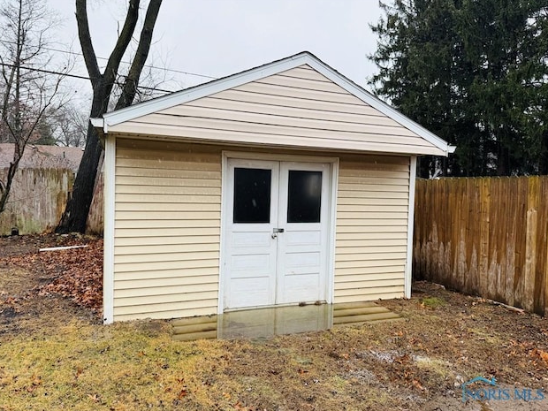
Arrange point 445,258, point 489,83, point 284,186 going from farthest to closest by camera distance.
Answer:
point 489,83
point 445,258
point 284,186

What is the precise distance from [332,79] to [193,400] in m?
3.96

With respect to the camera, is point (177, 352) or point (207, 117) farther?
point (207, 117)

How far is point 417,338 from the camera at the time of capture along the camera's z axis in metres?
4.17

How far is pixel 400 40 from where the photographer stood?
15.0 metres

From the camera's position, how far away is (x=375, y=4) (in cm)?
1627

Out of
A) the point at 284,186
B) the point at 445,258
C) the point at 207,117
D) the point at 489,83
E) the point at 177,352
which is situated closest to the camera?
the point at 177,352

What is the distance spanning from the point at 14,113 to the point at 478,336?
35.2 ft

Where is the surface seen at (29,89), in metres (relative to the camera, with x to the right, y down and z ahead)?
(-7.26, -3.44, 11.35)

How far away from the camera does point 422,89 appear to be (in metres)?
14.3

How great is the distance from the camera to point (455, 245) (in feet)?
20.2

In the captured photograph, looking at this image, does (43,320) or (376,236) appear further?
(376,236)

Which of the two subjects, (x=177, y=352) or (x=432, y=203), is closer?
(x=177, y=352)

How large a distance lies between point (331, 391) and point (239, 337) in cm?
135

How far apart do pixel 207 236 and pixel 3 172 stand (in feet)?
29.7

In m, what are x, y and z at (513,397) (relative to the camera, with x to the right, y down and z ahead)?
(1.92, 1.53, 3.06)

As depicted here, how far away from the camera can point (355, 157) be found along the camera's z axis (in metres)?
5.40

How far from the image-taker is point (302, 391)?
118 inches

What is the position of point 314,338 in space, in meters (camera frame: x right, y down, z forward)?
(0.43, 1.43, 4.10)

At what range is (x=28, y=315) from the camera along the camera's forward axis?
4559mm

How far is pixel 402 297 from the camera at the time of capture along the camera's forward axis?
5750 mm

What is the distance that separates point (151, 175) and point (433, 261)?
4.92 m

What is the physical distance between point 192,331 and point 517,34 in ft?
43.4
